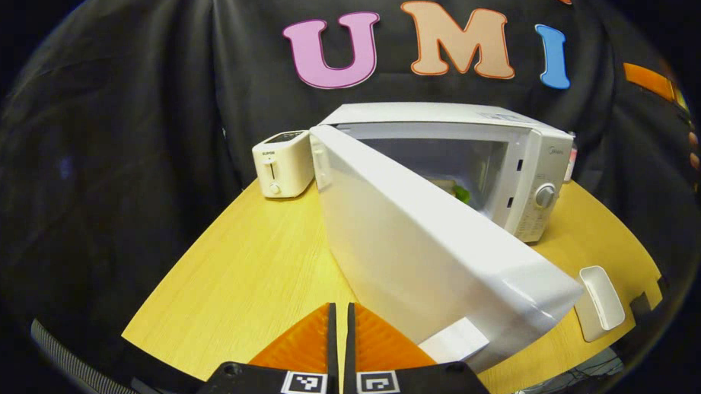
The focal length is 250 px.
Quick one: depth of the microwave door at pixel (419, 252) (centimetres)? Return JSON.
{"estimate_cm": 13.3}
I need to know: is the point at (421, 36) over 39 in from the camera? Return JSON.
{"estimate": false}
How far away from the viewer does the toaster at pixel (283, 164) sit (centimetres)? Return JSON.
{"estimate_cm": 54.8}
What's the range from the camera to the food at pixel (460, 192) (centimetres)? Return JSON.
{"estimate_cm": 39.5}
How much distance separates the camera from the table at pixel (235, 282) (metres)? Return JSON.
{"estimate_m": 0.344}
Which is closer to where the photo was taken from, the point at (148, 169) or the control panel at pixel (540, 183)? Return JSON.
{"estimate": "control panel at pixel (540, 183)"}
